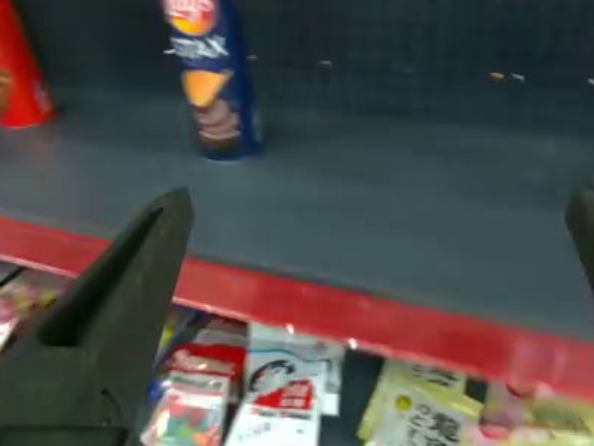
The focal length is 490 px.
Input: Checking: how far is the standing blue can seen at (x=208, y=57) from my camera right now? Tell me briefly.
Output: Depth: 45.9cm.
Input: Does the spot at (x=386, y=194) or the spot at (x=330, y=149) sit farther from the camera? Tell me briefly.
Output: The spot at (x=330, y=149), I'd say.
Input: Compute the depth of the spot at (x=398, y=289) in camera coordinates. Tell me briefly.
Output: Approximately 35.2cm.
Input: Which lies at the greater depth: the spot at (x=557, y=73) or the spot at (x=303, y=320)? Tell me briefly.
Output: Probably the spot at (x=557, y=73).
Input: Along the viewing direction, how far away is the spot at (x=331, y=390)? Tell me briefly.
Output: It's about 74.0cm away.
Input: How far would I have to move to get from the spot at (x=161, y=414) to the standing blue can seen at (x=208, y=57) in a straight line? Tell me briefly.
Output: Straight line: 54.5cm.
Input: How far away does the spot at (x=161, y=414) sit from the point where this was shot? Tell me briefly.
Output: I'd say 75.5cm.
